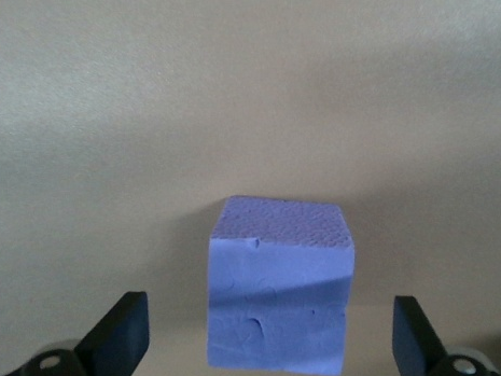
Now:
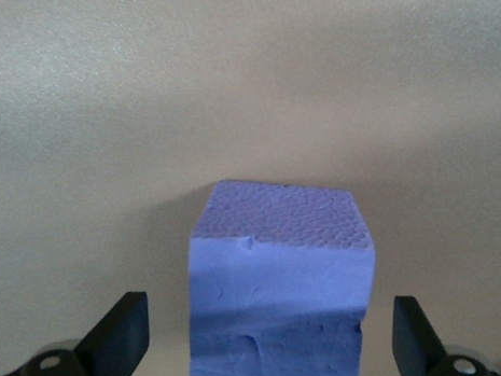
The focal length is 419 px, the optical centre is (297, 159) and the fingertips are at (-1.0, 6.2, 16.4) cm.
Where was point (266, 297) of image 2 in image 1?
[269, 287]
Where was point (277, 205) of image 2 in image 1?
[278, 215]
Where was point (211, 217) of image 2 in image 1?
[225, 224]
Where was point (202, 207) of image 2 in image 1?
[216, 217]
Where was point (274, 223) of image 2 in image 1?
[275, 229]
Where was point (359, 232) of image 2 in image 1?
[343, 235]
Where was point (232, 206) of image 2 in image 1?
[241, 216]
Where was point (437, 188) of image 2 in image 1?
[414, 202]
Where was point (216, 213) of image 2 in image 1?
[228, 221]
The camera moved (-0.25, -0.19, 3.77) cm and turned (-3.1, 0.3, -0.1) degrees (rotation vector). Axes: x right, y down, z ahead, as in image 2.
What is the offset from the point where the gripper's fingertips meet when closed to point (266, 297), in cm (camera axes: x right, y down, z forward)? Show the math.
In image 1: (269, 287)
Lens distortion: small
Corrected for the turn = (269, 287) rotated by (3.1, -0.3, 0.1) degrees = (267, 263)
Parallax in y = 263 - 297 = -34 px
Pixels from centre = 263 - 159 = 104 px
Depth = (focal length * move down - pixels from centre * move ahead) / parallax = (419 * (-0.19) - 104 * 3.77) / (-34) = (-79.61 - 392.08) / (-34) = -471.69 / (-34) = 13.9 cm
Right of the camera = (x - centre x) * depth / focal length = (266 - 297) * 13.9 / 419 = -1.0 cm
Down from the camera = (y - centre y) * depth / focal length = (297 - 159) * 13.9 / 419 = 4.6 cm
Offset = (right, down, depth) - fingertips = (-1.0, 4.6, 13.9) - (-1.0, 6.2, 16.4) = (0.0, -1.6, -2.5) cm
Between the fingers? no
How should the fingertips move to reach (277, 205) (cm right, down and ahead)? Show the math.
In image 1: (278, 215)
Lens distortion: small
Corrected for the turn = (278, 215) rotated by (3.1, -0.3, 0.1) degrees = (276, 192)
Parallax in y = 192 - 205 = -13 px
Pixels from centre = 192 - 159 = 33 px
Depth = (focal length * move down - pixels from centre * move ahead) / parallax = (419 * (-0.19) - 33 * 3.77) / (-13) = (-79.61 - 124.41) / (-13) = -204.02 / (-13) = 15.7 cm
Right of the camera = (x - centre x) * depth / focal length = (277 - 297) * 15.7 / 419 = -0.7 cm
Down from the camera = (y - centre y) * depth / focal length = (205 - 159) * 15.7 / 419 = 1.7 cm
Offset = (right, down, depth) - fingertips = (-0.7, 1.7, 15.7) - (-1.0, 6.2, 16.4) = (0.3, -4.5, -0.7) cm
Between the fingers? no
